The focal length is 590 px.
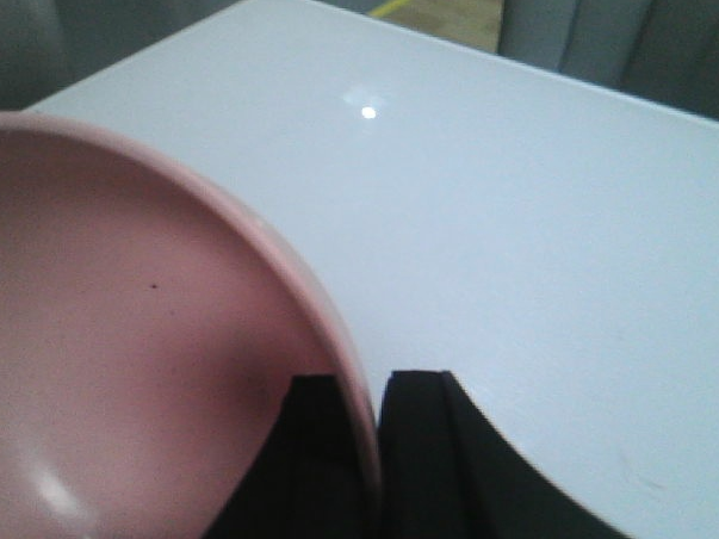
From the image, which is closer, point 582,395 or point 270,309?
point 270,309

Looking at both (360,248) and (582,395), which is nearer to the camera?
(582,395)

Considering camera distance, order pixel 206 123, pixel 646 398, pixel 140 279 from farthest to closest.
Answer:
pixel 206 123 → pixel 646 398 → pixel 140 279

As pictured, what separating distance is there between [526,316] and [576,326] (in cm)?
3.4

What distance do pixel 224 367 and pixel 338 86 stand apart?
0.525 m

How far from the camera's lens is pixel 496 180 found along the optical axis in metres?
0.520

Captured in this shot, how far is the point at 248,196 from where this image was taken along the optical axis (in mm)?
521

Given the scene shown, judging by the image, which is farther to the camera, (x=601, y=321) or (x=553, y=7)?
(x=553, y=7)

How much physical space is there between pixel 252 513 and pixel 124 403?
3.76 inches

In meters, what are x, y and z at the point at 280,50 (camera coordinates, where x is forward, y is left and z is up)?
(0.687, 0.092, 0.257)

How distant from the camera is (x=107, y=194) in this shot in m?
0.132

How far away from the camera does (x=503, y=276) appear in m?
0.448

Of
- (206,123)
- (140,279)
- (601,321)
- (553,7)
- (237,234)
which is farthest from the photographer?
(553,7)

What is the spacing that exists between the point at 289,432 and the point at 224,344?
6.0 centimetres

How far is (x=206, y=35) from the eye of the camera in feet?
2.359

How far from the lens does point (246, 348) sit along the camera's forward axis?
0.505 feet

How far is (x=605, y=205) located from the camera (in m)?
0.494

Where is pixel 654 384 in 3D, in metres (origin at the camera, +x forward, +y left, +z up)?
(0.384, -0.190, -0.074)

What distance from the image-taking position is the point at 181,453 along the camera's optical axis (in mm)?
161

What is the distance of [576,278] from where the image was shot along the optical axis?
444mm

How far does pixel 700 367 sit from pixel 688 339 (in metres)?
0.023

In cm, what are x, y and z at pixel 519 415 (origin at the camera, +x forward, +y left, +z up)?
(37.3, -10.0, -9.2)

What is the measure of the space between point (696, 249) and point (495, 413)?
221 mm
